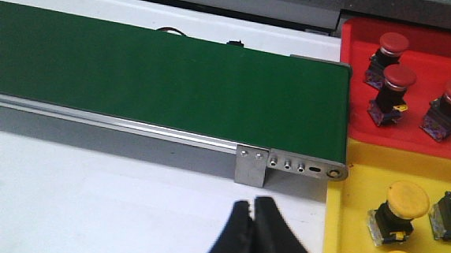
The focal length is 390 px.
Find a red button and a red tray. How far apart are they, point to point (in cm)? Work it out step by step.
Red button: at (395, 42), depth ≈ 50.4 cm
Red tray: at (440, 57), depth ≈ 61.0 cm
Offset in the image plane ≈ 10.9 cm
Depth offset = 61.0 - 50.4 = 10.6 cm
Total distance = √(offset in the image plane² + depth offset²) = √(10.9² + 10.6²) = 15.2 cm
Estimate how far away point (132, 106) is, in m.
0.410
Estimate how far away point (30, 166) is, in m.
0.436
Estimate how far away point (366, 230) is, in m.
0.412
